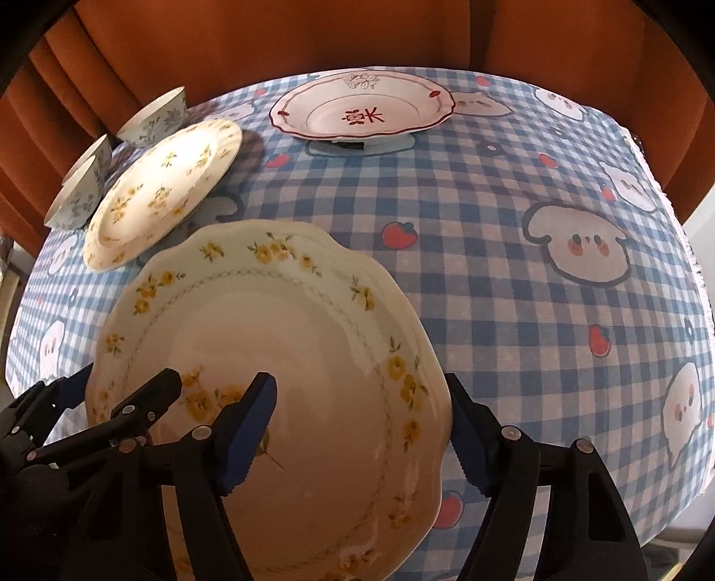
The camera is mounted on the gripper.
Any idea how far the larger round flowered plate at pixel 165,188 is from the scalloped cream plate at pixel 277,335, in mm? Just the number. 237
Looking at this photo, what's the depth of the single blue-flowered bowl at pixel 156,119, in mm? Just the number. 232
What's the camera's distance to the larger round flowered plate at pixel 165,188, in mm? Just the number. 226
